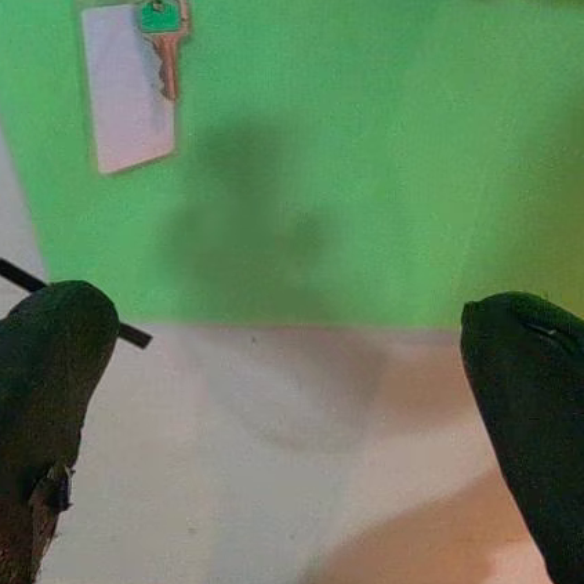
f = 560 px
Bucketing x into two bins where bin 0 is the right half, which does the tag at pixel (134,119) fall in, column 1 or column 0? Column 1
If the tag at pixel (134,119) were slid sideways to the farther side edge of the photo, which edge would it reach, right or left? Right
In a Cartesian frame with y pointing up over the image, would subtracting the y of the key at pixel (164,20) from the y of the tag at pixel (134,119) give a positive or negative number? Negative
